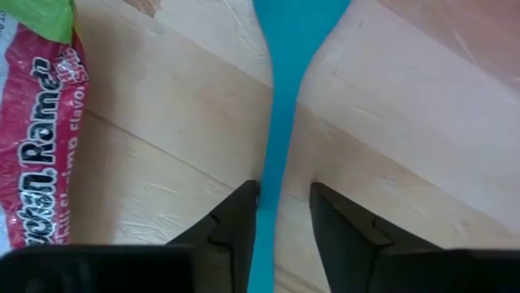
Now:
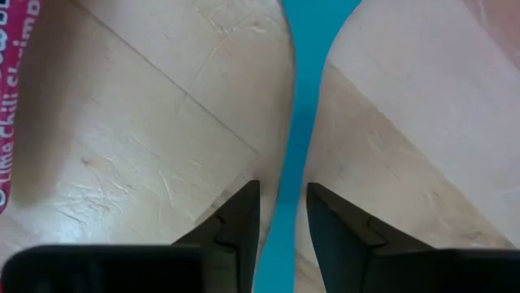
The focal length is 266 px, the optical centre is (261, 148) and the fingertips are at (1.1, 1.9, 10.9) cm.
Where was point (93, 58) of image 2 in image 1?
[121, 159]
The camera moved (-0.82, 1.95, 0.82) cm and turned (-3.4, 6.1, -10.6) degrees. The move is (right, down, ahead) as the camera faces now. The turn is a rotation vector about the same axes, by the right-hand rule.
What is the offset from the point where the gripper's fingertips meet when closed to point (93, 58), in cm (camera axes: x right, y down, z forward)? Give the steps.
In image 1: (121, 159)
Lens distortion: small
Corrected for the turn = (121, 159) rotated by (3.4, -6.1, 10.6) degrees = (84, 113)
Parallax in y = 113 - 58 = 55 px
Pixels from centre = 113 - 148 = -35 px
Depth = (focal length * move down - pixels from centre * move ahead) / parallax = (266 * 1.95 - (-35) * 0.82) / 55 = (518.7 - (-28.7)) / 55 = 547.4 / 55 = 10.0 cm
Right of the camera = (x - centre x) * depth / focal length = (93 - 261) * 10.0 / 266 = -6.3 cm
Down from the camera = (y - centre y) * depth / focal length = (58 - 148) * 10.0 / 266 = -3.4 cm
From the fingertips = (right, down, depth) - fingertips = (-6.3, -3.4, 10.0) - (1.1, 1.9, 10.9) = (-7.4, -5.3, -0.9) cm
Between the fingers? no
